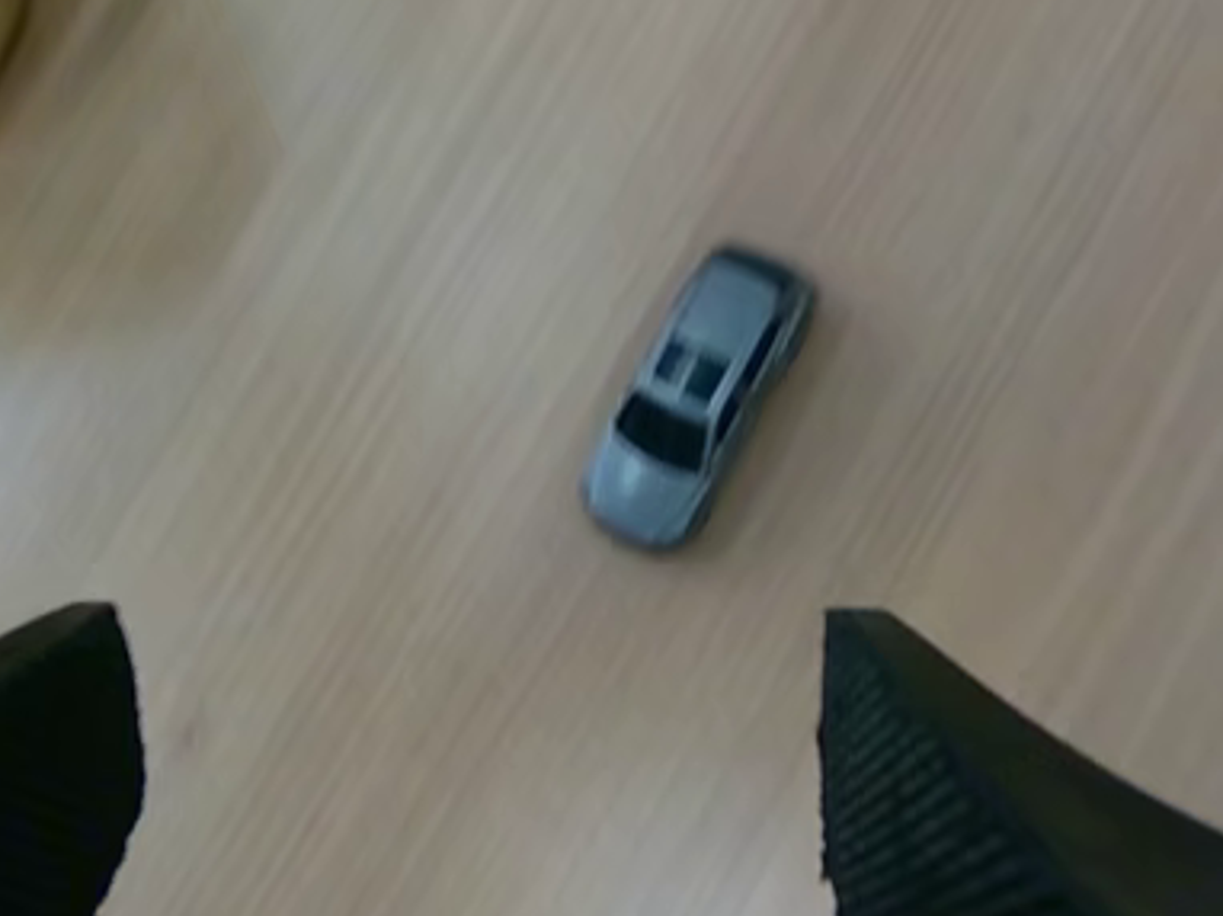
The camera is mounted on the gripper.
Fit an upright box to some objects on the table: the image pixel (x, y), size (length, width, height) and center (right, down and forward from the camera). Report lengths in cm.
gray toy car: [741, 318]; [6.3, 2.5, 2.1]; [1.9, -1.1, 25.8] cm

